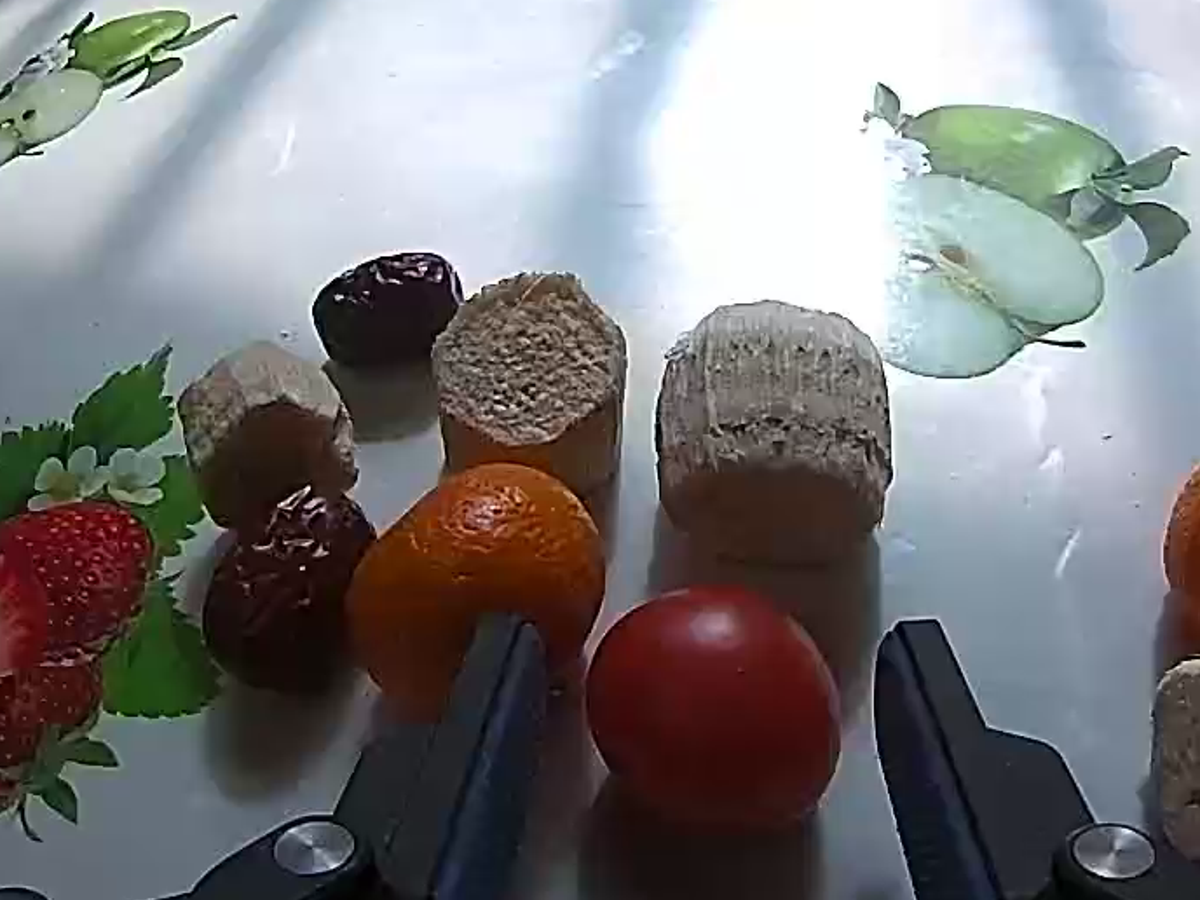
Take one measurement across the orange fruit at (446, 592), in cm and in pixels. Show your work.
True size ≈ 3.5 cm
Opposite edges: (349, 631), (599, 532)
Apparent size = √((599 - 349)² + (631 - 532)²) = 269 px
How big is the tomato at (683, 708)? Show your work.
True size ≈ 2.9 cm
Opposite edges: (586, 708), (838, 708)
Apparent size = 838 - 586 = 252 px
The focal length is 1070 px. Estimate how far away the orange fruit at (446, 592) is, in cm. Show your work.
Distance from the camera = focal length × true size / apparent size = 1070 × 3.5 / 269 = 13.9 cm
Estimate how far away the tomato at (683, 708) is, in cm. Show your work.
Distance from the camera = focal length × true size / apparent size = 1070 × 2.9 / 252 = 12.3 cm
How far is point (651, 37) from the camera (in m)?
0.264
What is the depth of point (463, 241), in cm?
21.1
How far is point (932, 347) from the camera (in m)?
0.187
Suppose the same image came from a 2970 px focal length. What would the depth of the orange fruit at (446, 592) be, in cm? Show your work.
Distance from the camera = focal length × true size / apparent size = 2970 × 3.5 / 269 = 38.6 cm
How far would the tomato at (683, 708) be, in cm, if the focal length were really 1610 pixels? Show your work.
Distance from the camera = focal length × true size / apparent size = 1610 × 2.9 / 252 = 18.5 cm
